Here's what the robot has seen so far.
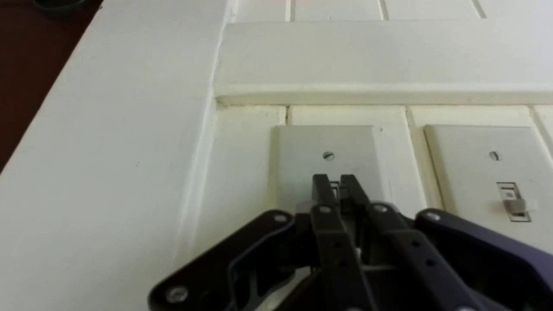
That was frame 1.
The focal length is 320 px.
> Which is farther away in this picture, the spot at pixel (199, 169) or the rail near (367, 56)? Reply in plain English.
The rail near (367, 56).
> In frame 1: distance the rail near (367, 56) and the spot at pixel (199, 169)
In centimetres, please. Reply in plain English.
Straight line: 13.8 cm.
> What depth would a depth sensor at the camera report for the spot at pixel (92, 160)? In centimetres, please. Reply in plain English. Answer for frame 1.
Estimated at 18.3 cm.
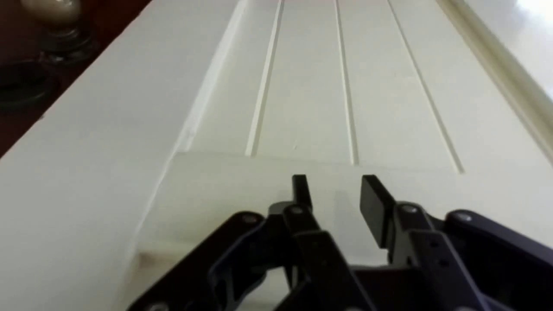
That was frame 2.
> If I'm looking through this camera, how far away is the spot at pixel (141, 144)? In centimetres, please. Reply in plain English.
About 22.4 cm from the camera.
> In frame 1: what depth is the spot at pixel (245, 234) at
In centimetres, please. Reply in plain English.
Maybe 11.0 cm.
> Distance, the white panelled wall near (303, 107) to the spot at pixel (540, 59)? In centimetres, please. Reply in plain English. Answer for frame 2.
They're about 27.7 cm apart.
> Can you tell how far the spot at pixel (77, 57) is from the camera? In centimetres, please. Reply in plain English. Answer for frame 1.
23.2 cm, roughly.
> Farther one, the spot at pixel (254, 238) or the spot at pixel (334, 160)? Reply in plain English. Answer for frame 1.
I think the spot at pixel (334, 160).
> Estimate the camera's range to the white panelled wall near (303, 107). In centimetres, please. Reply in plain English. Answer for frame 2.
Close to 29.2 cm.
